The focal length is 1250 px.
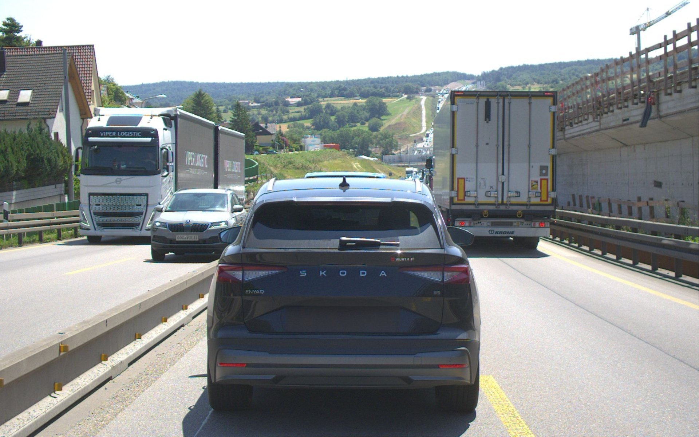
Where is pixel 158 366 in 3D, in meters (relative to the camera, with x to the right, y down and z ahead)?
(-1.65, 1.32, 10.89)

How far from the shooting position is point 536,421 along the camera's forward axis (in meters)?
8.30

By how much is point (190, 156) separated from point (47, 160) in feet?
98.0

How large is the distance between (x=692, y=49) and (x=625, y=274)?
12.5 meters

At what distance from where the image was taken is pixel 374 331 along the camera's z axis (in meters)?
7.50

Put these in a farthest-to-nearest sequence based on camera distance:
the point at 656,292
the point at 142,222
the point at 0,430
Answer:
1. the point at 142,222
2. the point at 656,292
3. the point at 0,430

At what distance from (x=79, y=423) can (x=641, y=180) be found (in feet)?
134

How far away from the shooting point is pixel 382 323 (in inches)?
293

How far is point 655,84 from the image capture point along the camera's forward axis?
38868mm

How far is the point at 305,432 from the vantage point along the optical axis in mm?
7864

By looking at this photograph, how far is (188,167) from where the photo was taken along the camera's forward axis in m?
37.2

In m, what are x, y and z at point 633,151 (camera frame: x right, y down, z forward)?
(11.08, -2.40, 48.26)

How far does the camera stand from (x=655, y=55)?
37333 mm

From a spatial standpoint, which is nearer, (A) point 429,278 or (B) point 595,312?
(A) point 429,278

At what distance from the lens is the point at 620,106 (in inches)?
1739

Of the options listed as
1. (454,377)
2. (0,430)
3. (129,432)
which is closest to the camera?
(0,430)

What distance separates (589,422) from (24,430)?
3668mm

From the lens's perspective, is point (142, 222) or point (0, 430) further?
point (142, 222)

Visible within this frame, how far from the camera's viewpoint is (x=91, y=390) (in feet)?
29.5

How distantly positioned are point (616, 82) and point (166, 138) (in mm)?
17305

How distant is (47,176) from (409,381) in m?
62.3

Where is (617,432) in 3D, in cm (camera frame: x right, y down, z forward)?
(173, 139, 798)
